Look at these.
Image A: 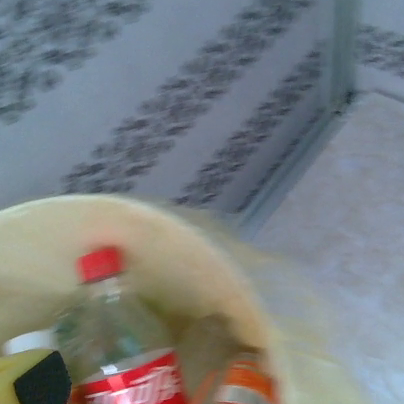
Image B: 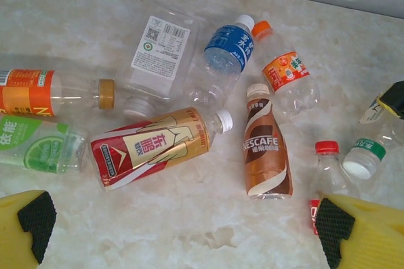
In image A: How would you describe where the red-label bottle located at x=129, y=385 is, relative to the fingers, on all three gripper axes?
The fingertips need to go 80 millimetres left, 121 millimetres down and 104 millimetres forward.
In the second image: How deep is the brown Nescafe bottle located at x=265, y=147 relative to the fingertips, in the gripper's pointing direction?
About 219 millimetres along the axis.
